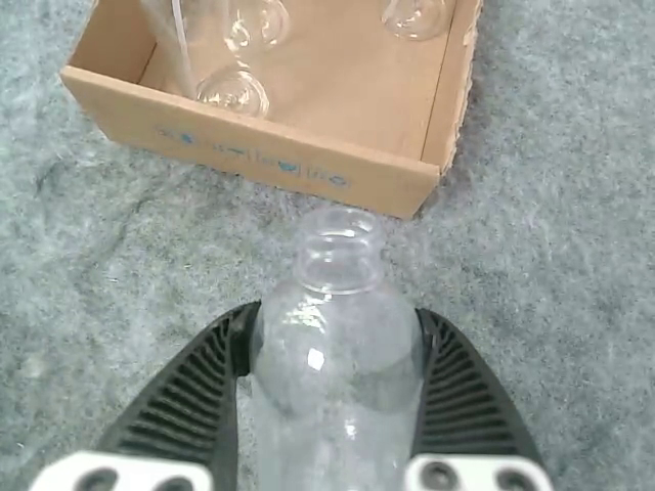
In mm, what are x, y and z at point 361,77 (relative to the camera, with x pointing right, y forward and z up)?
(14, 243, 89)

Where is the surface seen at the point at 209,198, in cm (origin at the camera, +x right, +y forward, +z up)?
(-6.1, 22.1, 2.3)

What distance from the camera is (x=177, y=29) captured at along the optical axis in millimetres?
233

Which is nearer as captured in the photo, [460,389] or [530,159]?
[460,389]

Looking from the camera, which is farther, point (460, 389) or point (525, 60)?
point (525, 60)

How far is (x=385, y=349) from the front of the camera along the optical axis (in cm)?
11.9

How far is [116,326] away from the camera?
0.669 feet

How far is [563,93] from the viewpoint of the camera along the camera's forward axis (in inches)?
9.60

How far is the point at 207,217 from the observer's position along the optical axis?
0.718 feet

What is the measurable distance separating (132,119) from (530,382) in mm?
206

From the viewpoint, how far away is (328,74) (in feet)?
0.798

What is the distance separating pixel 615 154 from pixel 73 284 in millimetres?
269

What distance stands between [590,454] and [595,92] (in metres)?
0.179

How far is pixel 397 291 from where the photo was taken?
0.211 metres

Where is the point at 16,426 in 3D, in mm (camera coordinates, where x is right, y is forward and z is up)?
(-134, 192, -75)

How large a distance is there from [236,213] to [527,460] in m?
0.171

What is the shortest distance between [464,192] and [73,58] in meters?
0.181

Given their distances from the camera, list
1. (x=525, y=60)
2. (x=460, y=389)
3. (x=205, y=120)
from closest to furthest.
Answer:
(x=460, y=389) < (x=205, y=120) < (x=525, y=60)

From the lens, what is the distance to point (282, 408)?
12.1 centimetres

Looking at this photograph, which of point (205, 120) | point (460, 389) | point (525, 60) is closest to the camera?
point (460, 389)

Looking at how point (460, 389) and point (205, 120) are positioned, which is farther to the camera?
point (205, 120)

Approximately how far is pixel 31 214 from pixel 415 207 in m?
0.178

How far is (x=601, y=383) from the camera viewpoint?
0.203 metres
